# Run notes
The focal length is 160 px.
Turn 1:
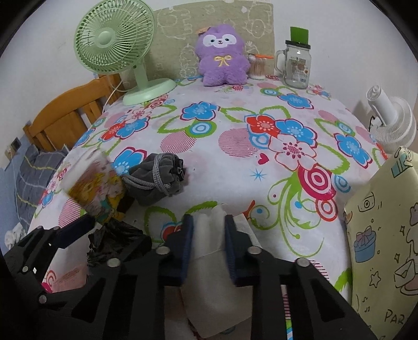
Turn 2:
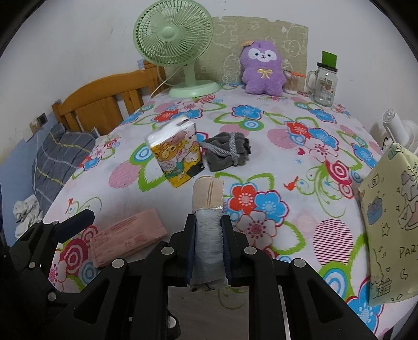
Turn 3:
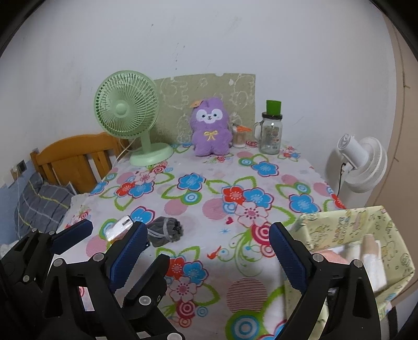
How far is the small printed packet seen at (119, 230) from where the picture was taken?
20.2 centimetres.
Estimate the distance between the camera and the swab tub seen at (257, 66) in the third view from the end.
36.7 centimetres.
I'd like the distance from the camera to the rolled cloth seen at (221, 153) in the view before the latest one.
19.3 centimetres.
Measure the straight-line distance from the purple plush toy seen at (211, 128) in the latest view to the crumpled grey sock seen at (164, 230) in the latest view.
37.3 centimetres.
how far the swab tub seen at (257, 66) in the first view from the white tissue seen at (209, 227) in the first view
46.3 centimetres.
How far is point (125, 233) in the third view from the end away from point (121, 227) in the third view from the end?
0.7 centimetres.
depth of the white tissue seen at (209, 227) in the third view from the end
11.3 centimetres.
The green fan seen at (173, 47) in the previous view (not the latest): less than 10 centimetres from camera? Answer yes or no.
No.
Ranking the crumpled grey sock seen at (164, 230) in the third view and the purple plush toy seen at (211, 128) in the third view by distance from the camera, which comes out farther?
The purple plush toy.
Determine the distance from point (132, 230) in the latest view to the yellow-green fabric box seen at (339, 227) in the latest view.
25.7 centimetres.
